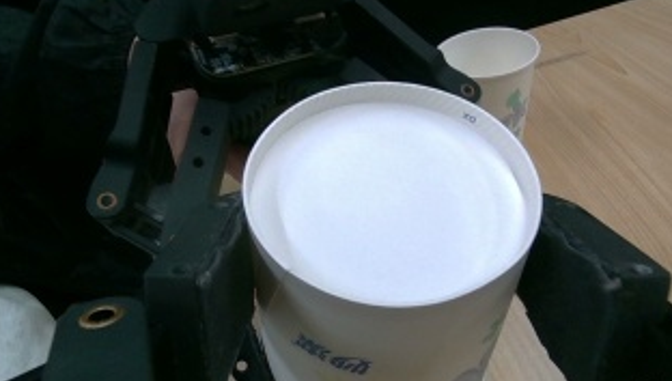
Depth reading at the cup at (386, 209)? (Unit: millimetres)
Roughly 85 mm.
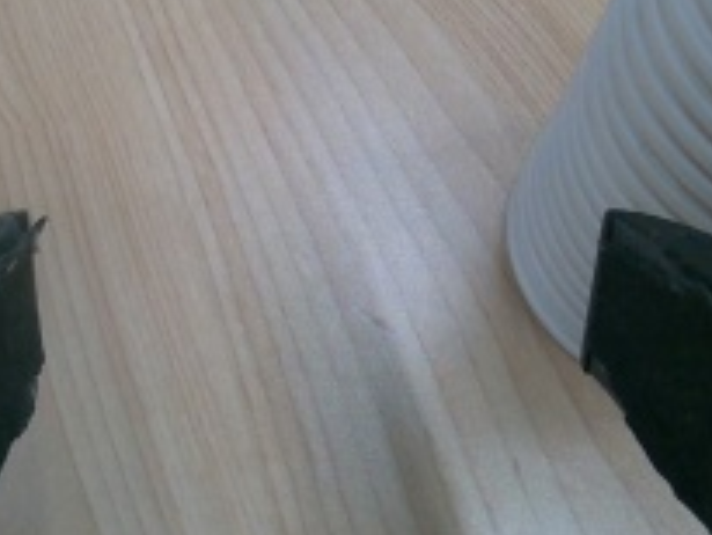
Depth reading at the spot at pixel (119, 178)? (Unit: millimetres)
Roughly 178 mm.
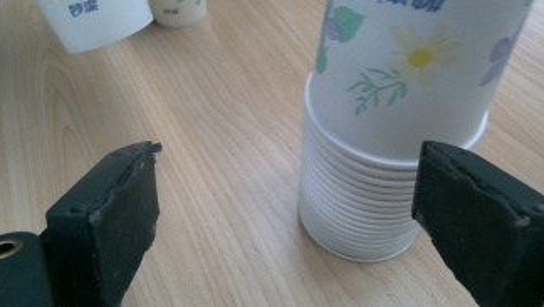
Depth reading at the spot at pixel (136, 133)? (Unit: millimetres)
Roughly 272 mm.
